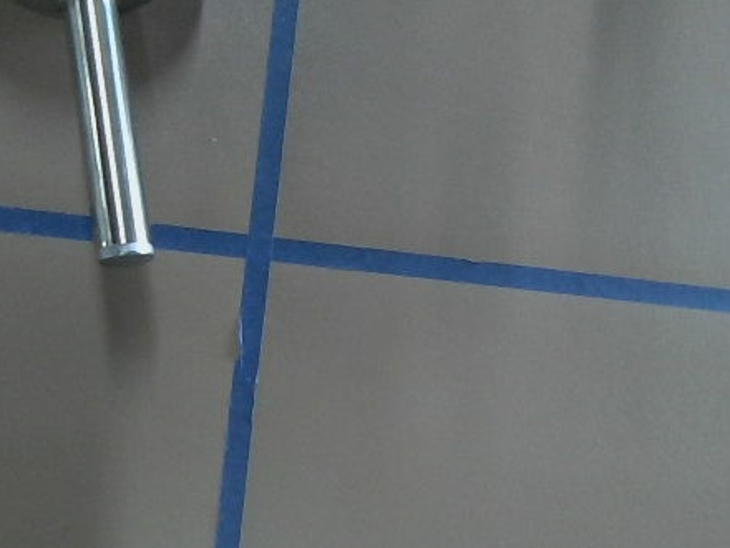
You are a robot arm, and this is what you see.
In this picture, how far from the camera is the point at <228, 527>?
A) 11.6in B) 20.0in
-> A
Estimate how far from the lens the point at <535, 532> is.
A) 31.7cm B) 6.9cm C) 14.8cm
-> A
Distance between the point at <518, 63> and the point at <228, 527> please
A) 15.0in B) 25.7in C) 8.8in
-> C
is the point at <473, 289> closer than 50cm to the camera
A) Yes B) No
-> A
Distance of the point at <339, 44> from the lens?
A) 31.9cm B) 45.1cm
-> A
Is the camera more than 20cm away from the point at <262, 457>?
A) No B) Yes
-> B
